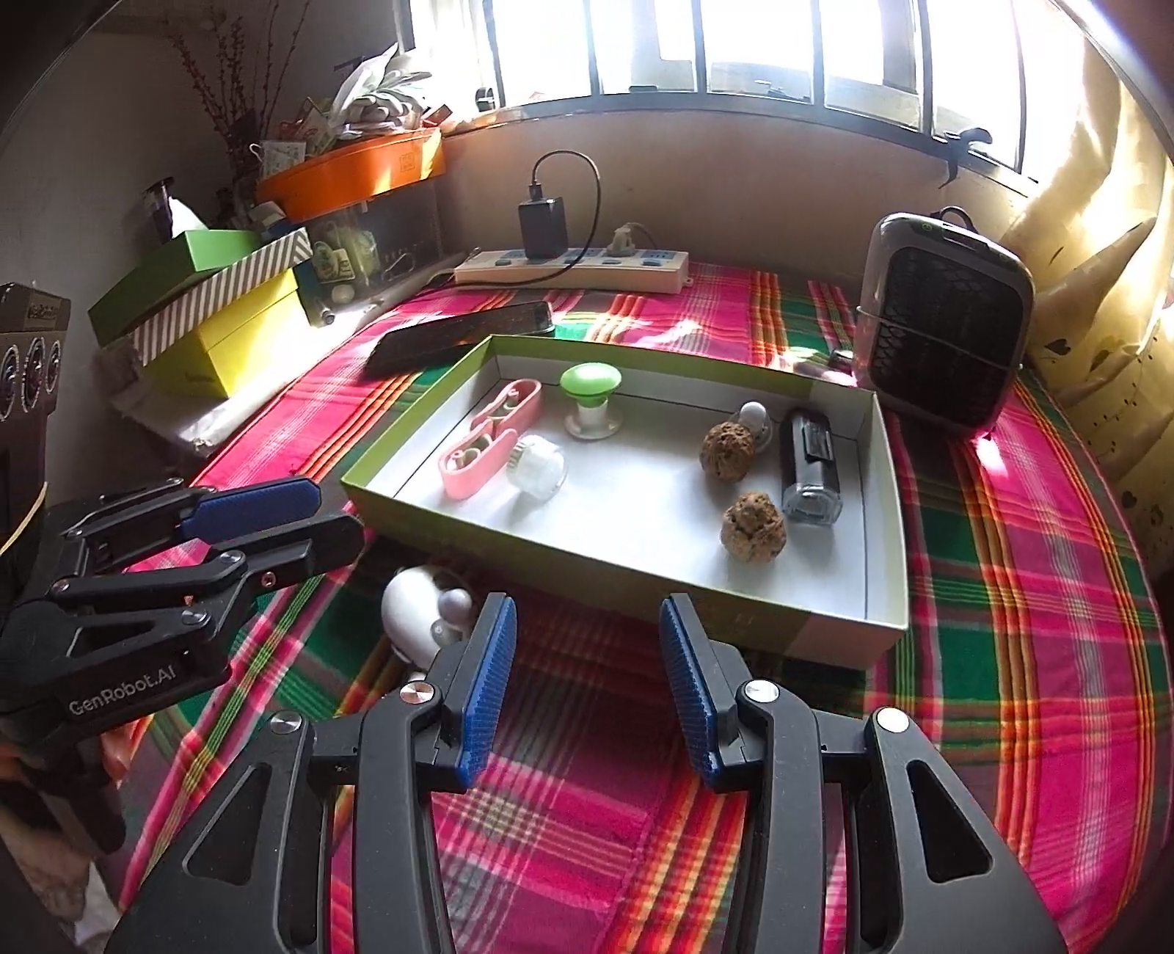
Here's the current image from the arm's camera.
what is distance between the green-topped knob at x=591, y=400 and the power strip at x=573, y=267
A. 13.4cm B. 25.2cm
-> B
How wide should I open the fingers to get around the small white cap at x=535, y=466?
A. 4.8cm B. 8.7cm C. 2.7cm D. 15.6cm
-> C
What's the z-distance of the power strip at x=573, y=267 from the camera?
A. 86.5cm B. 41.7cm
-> B
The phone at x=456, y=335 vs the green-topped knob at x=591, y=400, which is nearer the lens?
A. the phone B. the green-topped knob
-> B
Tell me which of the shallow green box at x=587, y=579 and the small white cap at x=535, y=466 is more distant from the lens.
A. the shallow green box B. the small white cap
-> B
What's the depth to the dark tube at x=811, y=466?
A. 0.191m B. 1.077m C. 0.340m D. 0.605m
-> A
